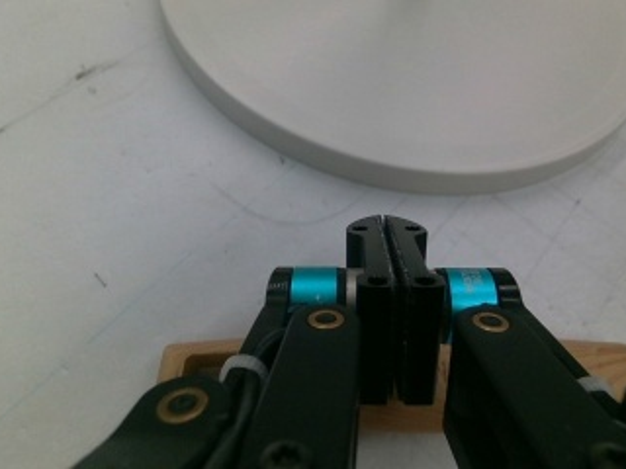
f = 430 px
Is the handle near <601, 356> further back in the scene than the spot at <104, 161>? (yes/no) no
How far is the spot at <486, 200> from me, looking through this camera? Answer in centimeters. The camera is separated from the spot at <486, 200> by 14.2 centimeters.
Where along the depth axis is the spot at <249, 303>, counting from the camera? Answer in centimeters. The range from the camera to the spot at <249, 303> is 12.3 centimeters.
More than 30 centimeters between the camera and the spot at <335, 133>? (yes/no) no
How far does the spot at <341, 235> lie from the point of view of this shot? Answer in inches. The camera sees the spot at <341, 235> at a depth of 5.3 inches.
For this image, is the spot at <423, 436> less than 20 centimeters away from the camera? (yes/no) yes
